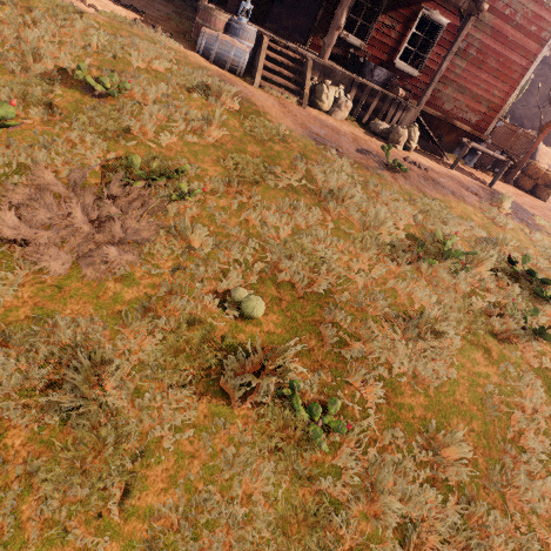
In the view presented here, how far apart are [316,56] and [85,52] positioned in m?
5.73

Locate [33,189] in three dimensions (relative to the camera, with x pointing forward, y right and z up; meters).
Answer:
(3.62, -2.28, 0.83)

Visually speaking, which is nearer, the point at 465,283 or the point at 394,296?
the point at 394,296

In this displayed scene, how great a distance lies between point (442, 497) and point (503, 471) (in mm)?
769

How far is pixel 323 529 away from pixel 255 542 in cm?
53

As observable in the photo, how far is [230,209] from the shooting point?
15.3 ft

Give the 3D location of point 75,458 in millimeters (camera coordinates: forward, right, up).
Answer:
(2599, -1274, -1162)

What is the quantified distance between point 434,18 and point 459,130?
3892 millimetres

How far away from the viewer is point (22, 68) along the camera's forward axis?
4704mm

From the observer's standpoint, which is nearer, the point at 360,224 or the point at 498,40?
the point at 360,224

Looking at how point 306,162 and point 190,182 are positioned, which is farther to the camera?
point 306,162

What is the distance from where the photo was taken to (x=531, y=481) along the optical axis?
358cm

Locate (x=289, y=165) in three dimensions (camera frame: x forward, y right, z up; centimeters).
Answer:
(566, 23, 172)

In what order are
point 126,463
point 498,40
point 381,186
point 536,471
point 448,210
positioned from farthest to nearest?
point 498,40 > point 448,210 > point 381,186 > point 536,471 > point 126,463

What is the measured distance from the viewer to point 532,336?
4.64 meters

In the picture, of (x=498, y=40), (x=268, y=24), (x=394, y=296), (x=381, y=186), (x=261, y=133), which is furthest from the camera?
(x=268, y=24)

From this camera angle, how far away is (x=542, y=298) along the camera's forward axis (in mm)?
5439

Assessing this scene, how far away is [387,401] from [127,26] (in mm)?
7509

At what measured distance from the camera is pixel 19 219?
10.9ft

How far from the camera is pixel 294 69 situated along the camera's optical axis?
30.2ft

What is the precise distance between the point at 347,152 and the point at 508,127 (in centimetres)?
945

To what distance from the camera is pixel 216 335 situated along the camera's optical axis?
3506 millimetres

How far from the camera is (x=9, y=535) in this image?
2.29 meters
